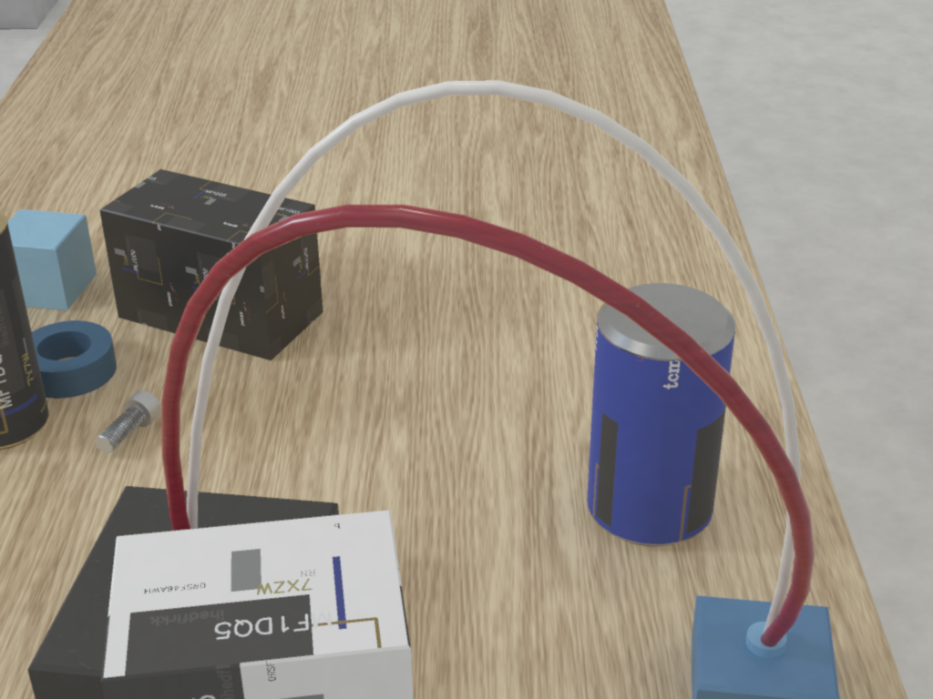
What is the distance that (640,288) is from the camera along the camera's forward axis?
674 mm

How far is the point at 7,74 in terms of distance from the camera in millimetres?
2904

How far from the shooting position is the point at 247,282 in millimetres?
814

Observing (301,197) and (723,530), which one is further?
(301,197)

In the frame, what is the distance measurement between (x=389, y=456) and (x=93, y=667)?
0.23m

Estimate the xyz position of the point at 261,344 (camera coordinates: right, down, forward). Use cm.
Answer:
(-12.6, -0.3, 83.6)

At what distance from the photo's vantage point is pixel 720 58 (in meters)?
2.95

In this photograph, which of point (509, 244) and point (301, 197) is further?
point (301, 197)

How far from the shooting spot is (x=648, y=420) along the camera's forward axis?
0.65 meters

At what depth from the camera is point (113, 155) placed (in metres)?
1.09

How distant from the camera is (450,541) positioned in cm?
70.2

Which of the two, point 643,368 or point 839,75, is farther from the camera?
point 839,75

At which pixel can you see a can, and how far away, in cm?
(656, 420), 64.9 cm

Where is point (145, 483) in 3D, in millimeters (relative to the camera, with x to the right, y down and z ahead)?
(-175, 73, 742)

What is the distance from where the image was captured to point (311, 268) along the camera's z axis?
85.7cm

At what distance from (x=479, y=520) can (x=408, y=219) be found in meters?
0.33

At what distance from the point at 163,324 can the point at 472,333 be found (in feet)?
0.64

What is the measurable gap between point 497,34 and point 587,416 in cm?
61.6
